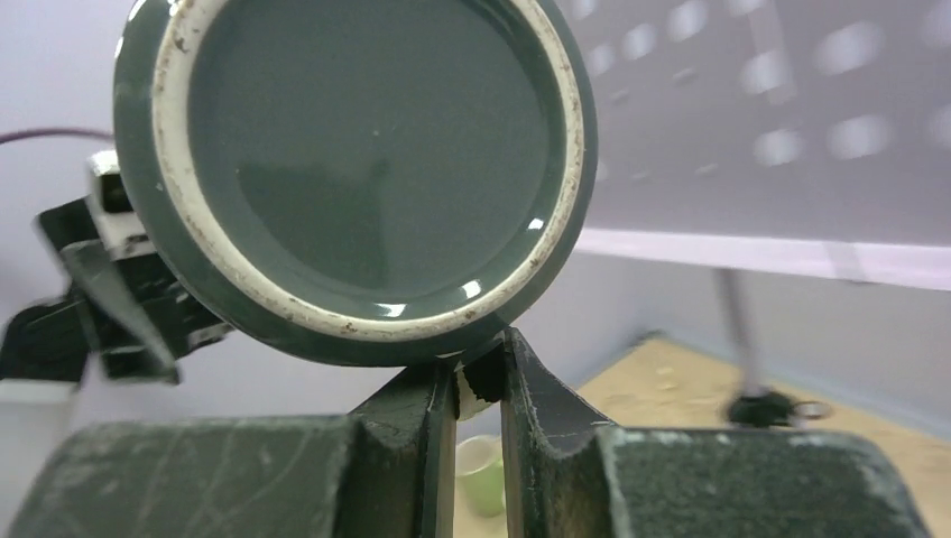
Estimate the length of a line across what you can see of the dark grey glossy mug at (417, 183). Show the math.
True size ≈ 8.8 cm
Endpoints: (123, 183), (592, 183)
Size in the image = 592 - 123 = 469 px
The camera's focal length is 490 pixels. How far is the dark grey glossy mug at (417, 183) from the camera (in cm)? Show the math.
Distance from the camera = focal length × true size / size in the image = 490 × 8.8 / 469 = 9.2 cm
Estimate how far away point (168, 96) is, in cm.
8.0
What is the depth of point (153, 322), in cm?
35.8
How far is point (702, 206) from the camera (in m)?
0.341
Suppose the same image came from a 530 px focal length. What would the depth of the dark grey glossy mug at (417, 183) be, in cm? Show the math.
Distance from the camera = focal length × true size / size in the image = 530 × 8.8 / 469 = 9.9 cm
